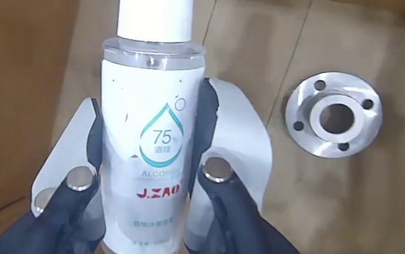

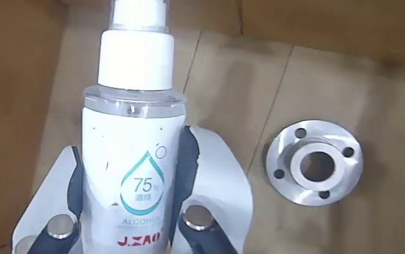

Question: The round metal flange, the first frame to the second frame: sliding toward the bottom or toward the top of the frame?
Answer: Toward the bottom

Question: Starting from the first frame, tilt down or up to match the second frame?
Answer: Up

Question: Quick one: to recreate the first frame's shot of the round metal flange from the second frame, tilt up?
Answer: No

